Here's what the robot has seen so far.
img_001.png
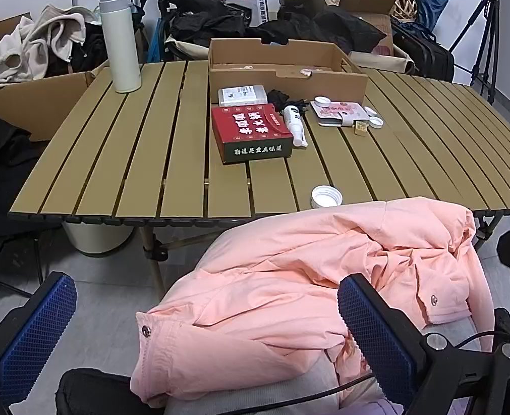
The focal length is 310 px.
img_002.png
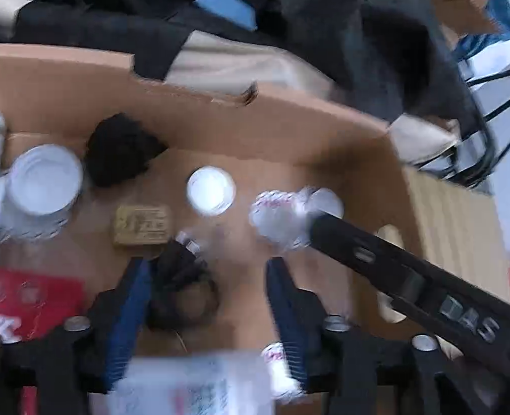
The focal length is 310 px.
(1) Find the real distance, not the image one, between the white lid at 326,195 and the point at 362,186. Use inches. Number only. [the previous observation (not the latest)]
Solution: 2.7
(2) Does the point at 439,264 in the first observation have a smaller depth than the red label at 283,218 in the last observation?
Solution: no
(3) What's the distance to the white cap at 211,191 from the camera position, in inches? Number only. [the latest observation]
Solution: 7.3
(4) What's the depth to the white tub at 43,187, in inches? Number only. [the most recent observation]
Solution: 5.2
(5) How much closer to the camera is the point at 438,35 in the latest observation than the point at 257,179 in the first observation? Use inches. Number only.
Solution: 7.5
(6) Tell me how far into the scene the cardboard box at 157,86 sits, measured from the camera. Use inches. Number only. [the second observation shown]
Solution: 5.8
